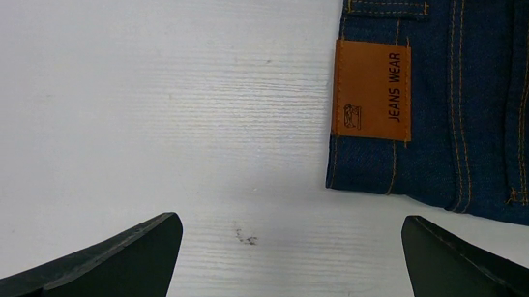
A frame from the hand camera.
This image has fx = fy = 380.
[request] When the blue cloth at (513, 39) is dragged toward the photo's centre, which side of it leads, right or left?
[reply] left
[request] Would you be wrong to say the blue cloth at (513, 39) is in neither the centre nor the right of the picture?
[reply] yes
